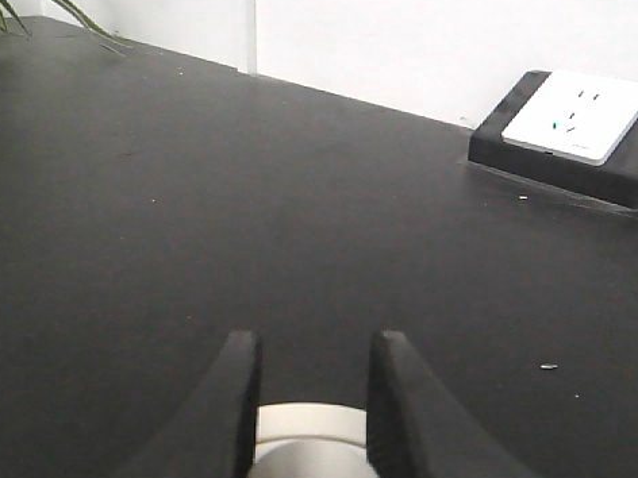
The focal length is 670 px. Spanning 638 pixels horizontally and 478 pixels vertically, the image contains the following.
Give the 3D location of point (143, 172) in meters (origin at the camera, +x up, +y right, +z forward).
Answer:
(0.055, -0.143, 0.543)

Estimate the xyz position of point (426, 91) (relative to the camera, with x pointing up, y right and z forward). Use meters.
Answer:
(0.158, 0.114, 0.705)

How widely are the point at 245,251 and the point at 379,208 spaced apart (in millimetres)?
114

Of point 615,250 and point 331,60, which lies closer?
point 615,250

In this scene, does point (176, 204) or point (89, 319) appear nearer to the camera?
point (89, 319)

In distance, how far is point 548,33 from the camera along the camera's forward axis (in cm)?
58.6

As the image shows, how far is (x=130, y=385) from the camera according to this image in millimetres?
293

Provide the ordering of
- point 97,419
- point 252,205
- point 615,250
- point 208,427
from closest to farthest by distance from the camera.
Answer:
point 208,427 → point 97,419 → point 615,250 → point 252,205

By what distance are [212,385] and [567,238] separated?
38.4 centimetres

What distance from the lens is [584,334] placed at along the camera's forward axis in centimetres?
33.6

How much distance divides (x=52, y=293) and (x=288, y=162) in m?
0.26

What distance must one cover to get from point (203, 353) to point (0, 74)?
27.94 inches

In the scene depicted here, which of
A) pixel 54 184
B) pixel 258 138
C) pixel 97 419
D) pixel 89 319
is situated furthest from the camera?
pixel 258 138

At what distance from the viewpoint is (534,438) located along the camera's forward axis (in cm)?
26.7

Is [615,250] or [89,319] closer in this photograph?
[89,319]

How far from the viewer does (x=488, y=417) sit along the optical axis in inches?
10.99

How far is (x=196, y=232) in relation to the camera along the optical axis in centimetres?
43.8

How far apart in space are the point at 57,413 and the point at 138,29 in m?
0.98

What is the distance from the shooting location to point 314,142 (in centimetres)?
62.4

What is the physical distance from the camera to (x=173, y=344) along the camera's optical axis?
12.69 inches

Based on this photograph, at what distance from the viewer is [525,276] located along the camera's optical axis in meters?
0.39

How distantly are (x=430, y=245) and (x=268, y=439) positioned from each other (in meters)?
0.24

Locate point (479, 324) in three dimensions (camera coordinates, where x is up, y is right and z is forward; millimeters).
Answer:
(-44, 81, 342)
